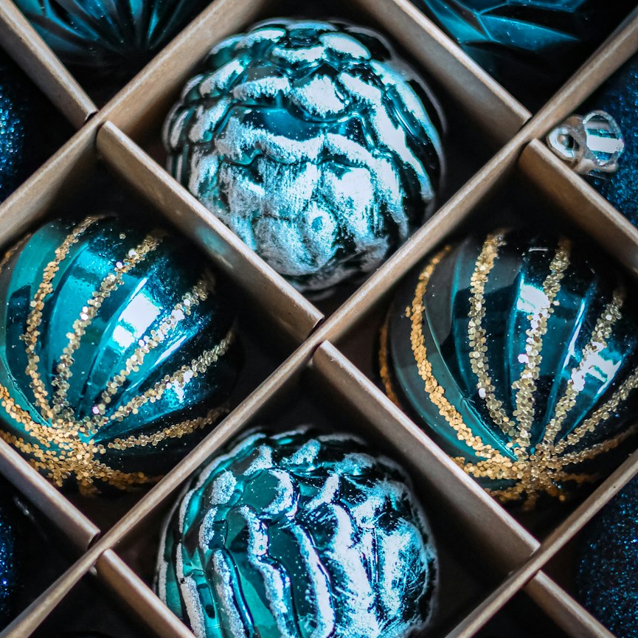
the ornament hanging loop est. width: 0.014 m
